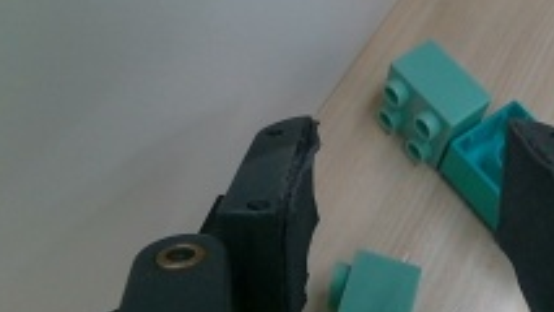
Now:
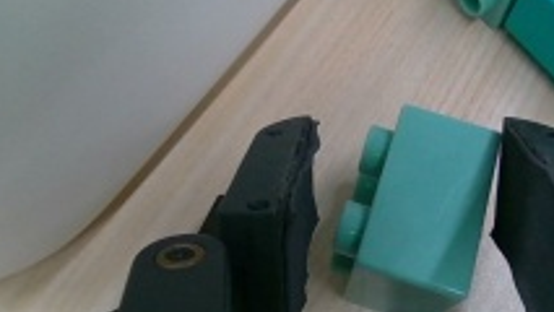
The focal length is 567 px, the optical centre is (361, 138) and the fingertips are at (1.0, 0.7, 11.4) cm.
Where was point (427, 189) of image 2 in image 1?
[372, 309]
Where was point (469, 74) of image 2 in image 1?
[414, 205]
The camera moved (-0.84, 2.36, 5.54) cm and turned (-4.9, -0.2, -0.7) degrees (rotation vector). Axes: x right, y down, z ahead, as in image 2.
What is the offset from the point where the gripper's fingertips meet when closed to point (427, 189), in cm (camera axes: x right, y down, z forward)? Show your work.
Same point in image 1: (372, 309)
Lens distortion: small
Without the rotation = (372, 309) rotated by (4.9, 0.2, 0.7) degrees = (372, 257)
Parallax in y = 257 - 189 = 68 px
Pixels from centre = 257 - 138 = 119 px
Depth = (focal length * move down - pixels from centre * move ahead) / parallax = (567 * 2.36 - 119 * 5.54) / 68 = (1338.12 - 659.26) / 68 = 678.86 / 68 = 10.0 cm
Right of the camera = (x - centre x) * depth / focal length = (427 - 361) * 10.0 / 567 = 1.2 cm
Down from the camera = (y - centre y) * depth / focal length = (189 - 138) * 10.0 / 567 = 0.9 cm
From the fingertips = (right, down, depth) - fingertips = (1.2, 0.9, 10.0) - (1.0, 0.7, 11.4) = (0.2, 0.2, -1.4) cm
If I closed now, would that point be between the fingertips? yes
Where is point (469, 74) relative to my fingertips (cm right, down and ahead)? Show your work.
Same point in image 1: (414, 205)
Lens distortion: small
Without the rotation = (414, 205) rotated by (4.9, 0.2, 0.7) degrees = (415, 157)
Parallax in y = 157 - 74 = 83 px
Pixels from centre = 157 - 138 = 19 px
Depth = (focal length * move down - pixels from centre * move ahead) / parallax = (567 * 2.36 - 19 * 5.54) / 83 = (1338.12 - 105.26) / 83 = 1232.86 / 83 = 14.9 cm
Right of the camera = (x - centre x) * depth / focal length = (469 - 361) * 14.9 / 567 = 2.8 cm
Down from the camera = (y - centre y) * depth / focal length = (74 - 138) * 14.9 / 567 = -1.7 cm
From the fingertips = (right, down, depth) - fingertips = (2.8, -1.7, 14.9) - (1.0, 0.7, 11.4) = (1.8, -2.4, 3.5) cm
If I closed now, would that point be between the fingertips? no
